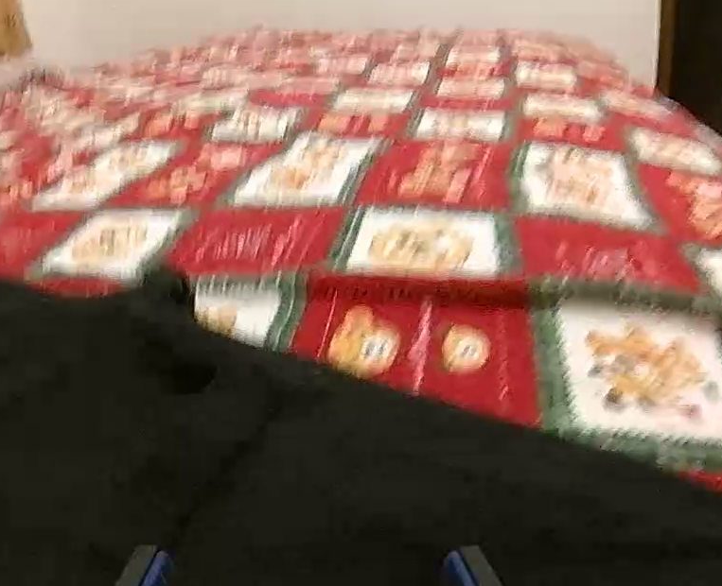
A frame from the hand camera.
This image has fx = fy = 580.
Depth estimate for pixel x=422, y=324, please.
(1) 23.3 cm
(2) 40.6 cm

(1)

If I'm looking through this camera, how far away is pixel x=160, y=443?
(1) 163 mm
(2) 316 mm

(1)

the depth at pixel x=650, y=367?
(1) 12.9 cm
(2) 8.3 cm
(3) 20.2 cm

(3)

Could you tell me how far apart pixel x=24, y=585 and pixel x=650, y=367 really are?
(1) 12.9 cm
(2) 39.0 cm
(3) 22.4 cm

(3)

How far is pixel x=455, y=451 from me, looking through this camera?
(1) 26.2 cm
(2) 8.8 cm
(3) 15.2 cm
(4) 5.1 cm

(3)

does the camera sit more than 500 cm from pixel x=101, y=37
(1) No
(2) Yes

(1)

